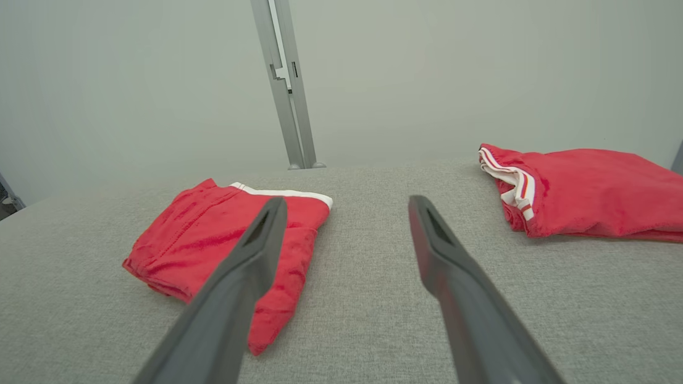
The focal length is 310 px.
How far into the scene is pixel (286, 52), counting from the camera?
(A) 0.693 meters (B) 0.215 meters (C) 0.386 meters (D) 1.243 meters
(A) 0.693 meters
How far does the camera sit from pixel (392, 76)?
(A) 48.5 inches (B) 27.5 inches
(B) 27.5 inches
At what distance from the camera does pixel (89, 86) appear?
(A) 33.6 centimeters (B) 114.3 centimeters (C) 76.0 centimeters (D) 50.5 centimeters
(C) 76.0 centimeters
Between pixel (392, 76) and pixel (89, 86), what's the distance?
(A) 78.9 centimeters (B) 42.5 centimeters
(A) 78.9 centimeters
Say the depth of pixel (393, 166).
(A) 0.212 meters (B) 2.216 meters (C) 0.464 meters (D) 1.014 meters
(C) 0.464 meters
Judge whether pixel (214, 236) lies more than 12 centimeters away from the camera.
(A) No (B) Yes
(B) Yes
